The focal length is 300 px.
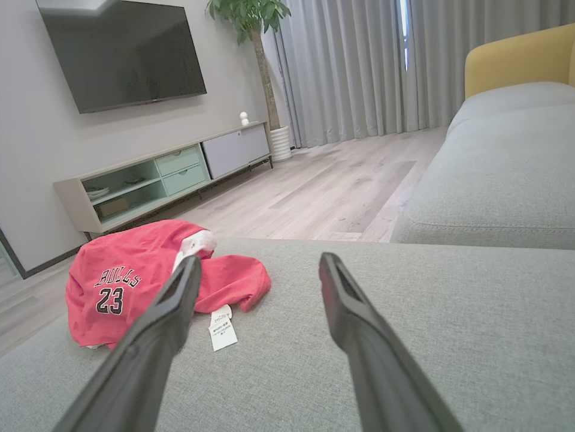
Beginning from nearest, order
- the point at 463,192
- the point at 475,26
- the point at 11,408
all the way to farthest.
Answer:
the point at 11,408, the point at 463,192, the point at 475,26

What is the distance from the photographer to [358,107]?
11.859 ft

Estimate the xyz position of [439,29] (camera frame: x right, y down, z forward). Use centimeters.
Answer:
(141.2, -174.3, 300.1)

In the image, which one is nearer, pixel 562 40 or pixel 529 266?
pixel 529 266

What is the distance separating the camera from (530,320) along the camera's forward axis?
9.52 inches

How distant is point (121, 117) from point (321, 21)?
250.4cm

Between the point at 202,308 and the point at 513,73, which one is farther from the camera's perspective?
the point at 513,73

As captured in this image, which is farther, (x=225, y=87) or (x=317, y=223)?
(x=225, y=87)

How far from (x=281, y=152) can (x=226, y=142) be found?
93.6cm

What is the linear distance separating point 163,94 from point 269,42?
5.999 ft

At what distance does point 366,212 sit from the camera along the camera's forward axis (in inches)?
60.89

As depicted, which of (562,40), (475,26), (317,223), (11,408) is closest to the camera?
(11,408)

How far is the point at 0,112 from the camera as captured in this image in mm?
1552

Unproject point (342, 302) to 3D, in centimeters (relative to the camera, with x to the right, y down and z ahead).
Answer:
(1.5, 2.4, 8.2)

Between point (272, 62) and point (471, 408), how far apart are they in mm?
4008

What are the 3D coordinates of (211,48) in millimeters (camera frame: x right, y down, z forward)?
(-737, -1601, 2887)

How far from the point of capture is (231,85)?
122.97 inches

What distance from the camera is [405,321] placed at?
26.6 centimetres

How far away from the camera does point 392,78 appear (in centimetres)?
333.9

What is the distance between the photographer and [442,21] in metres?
2.97

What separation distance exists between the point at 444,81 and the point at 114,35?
2.96 m

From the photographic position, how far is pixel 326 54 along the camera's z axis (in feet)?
11.66

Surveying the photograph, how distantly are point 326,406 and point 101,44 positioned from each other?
8.321ft
